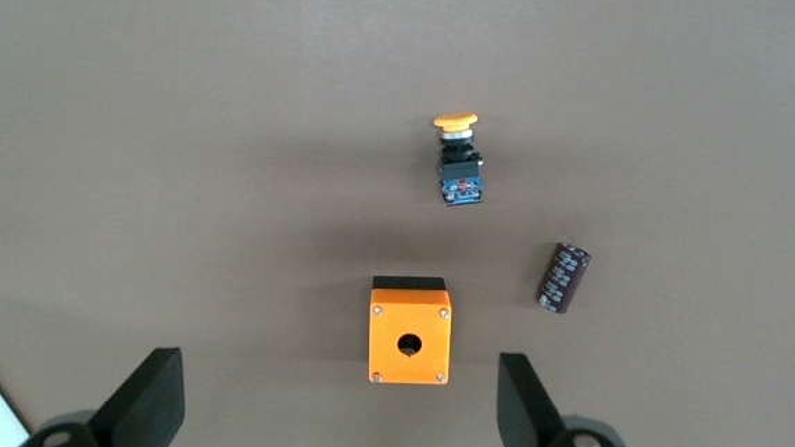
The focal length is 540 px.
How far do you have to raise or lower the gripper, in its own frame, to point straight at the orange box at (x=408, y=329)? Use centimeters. For the arm to point straight at the orange box at (x=408, y=329), its up/down shift in the gripper frame is 11.7 cm down.
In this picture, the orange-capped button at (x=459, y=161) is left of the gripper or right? Pretty sure it's right.
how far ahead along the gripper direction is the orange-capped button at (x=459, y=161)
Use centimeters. 32.1 cm from the fingertips.
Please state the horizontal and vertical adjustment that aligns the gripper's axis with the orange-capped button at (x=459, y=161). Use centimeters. You'd move 8.4 cm to the right and 3.0 cm up.
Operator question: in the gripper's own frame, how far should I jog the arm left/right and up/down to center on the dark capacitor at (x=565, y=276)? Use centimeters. Aligning the claw with the dark capacitor at (x=565, y=276) in the tool frame takes 18.7 cm to the right and 7.9 cm down.
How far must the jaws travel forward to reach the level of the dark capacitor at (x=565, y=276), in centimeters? It's 33.0 cm.
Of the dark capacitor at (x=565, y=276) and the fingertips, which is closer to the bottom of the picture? The fingertips are closer to the bottom edge than the dark capacitor at (x=565, y=276).
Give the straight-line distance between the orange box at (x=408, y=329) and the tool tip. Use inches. About 12.8 in from the orange box at (x=408, y=329).
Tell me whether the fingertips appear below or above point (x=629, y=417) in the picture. In the picture, the fingertips are above point (x=629, y=417).
